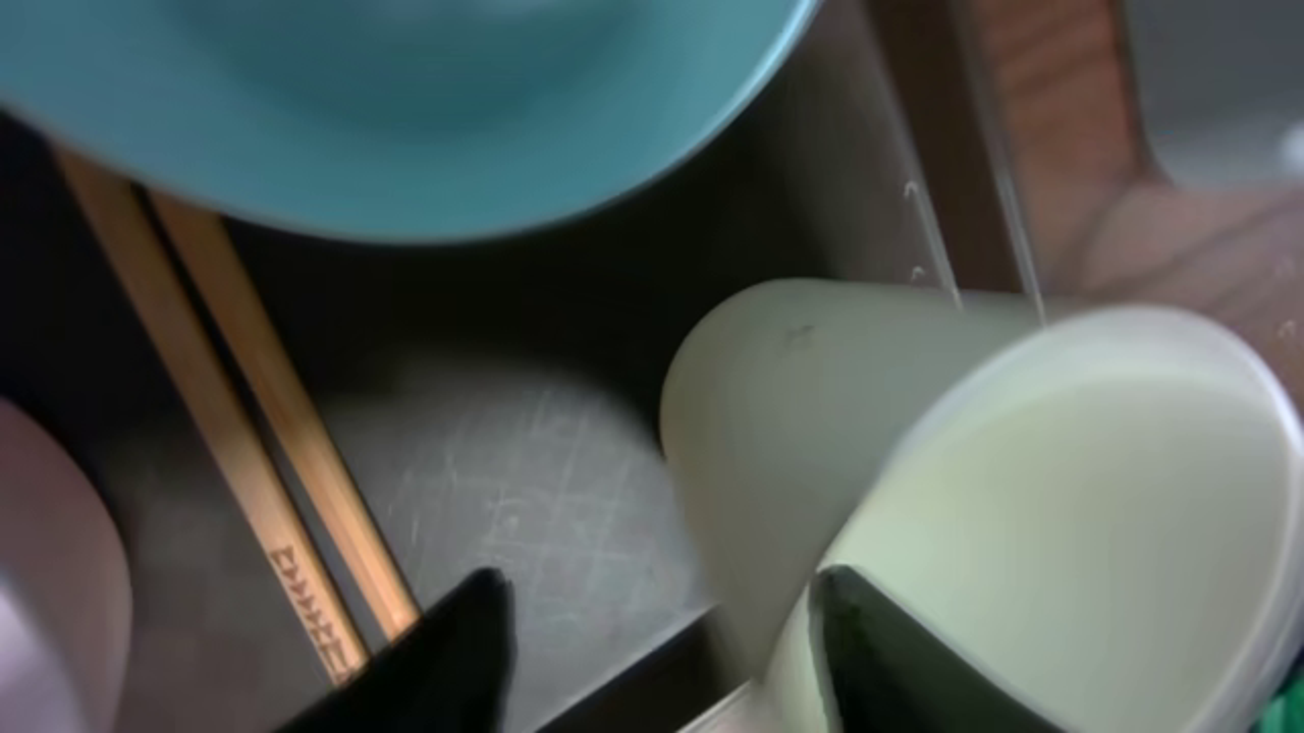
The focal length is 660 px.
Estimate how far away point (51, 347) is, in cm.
10.9
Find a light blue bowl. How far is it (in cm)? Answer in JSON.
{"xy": [382, 121], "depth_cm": 11.5}
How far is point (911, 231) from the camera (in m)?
0.16
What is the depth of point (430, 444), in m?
0.13
